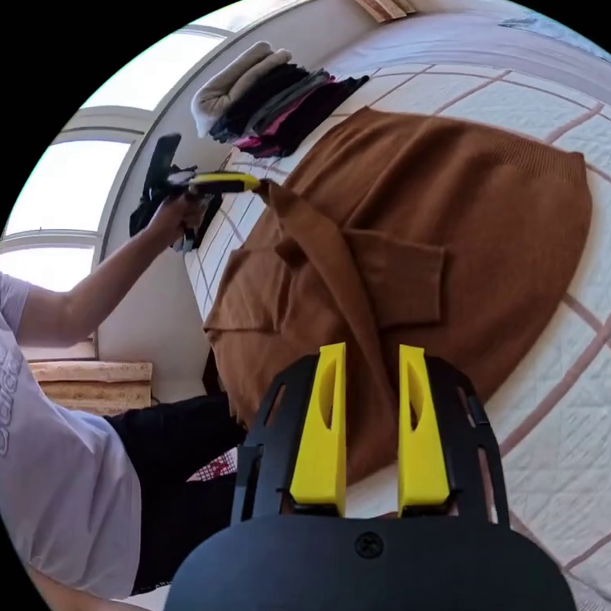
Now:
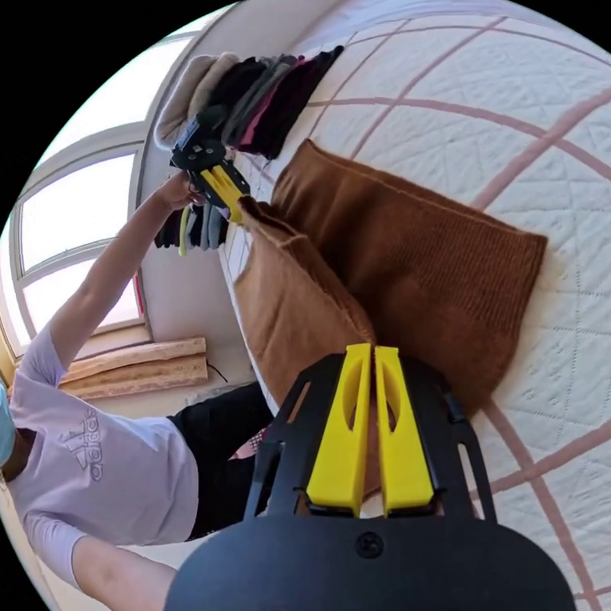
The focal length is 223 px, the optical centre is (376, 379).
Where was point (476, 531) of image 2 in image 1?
on the gripper
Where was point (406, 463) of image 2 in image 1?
moved
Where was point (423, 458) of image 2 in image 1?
moved
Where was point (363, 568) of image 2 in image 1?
on the gripper
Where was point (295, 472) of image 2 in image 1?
on the gripper
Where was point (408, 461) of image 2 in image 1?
moved
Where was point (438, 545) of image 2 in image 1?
on the gripper
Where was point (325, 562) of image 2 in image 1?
on the gripper
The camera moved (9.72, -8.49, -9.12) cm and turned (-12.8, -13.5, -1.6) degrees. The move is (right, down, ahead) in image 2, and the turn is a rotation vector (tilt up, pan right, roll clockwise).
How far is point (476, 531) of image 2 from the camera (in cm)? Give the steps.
Same point in image 1: it moves with the camera, so can't triangulate
Depth ≈ 4.6 cm
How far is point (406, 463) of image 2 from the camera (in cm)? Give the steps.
Same point in image 1: it moved, so can't triangulate
Depth ≈ 6.9 cm
